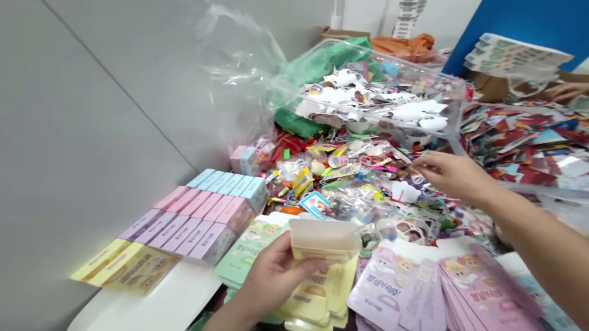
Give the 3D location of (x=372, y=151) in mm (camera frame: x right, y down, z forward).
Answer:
(181, -44, 436)

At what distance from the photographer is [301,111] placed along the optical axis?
1.859 ft

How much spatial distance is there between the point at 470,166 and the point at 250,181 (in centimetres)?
36.3

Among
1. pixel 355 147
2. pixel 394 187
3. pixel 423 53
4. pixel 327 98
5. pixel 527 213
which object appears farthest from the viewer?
pixel 423 53

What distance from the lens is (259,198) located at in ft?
1.358

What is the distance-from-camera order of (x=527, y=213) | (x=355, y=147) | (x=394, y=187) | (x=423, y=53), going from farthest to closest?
1. (x=423, y=53)
2. (x=355, y=147)
3. (x=394, y=187)
4. (x=527, y=213)

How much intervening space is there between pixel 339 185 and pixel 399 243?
6.53 inches

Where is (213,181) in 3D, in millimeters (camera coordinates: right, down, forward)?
(-163, 44, 417)

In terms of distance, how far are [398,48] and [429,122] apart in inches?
50.62

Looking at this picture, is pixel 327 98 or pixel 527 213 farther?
pixel 327 98

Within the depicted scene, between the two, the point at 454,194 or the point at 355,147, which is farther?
the point at 355,147

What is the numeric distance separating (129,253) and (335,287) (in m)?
0.297

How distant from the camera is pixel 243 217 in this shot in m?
0.377

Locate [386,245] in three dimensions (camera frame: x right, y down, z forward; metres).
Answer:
(0.151, 0.174, 0.307)

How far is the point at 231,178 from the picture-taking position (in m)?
0.418

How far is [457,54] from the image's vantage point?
85.7 cm

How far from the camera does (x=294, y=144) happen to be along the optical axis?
2.008ft

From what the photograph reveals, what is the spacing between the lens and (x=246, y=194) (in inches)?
14.84

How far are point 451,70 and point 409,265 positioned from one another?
3.965 ft

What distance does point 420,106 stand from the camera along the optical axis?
46.4 centimetres

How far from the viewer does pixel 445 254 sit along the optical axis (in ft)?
0.945

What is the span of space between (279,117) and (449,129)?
1.615 ft

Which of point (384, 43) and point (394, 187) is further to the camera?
point (384, 43)
